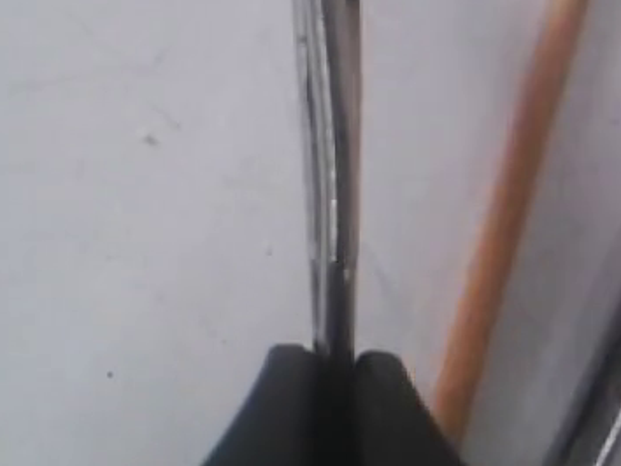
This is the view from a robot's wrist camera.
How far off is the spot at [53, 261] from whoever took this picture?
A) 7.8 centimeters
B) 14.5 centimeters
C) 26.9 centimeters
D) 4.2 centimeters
B

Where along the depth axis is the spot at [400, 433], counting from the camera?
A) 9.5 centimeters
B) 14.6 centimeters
A

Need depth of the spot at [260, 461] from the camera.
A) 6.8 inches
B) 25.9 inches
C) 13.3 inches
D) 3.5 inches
D

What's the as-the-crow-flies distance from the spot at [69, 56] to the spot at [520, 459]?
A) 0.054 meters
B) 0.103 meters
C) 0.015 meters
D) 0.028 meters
B

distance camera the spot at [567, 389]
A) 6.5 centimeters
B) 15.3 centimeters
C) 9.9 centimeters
B

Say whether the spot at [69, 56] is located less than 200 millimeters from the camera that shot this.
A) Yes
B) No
A

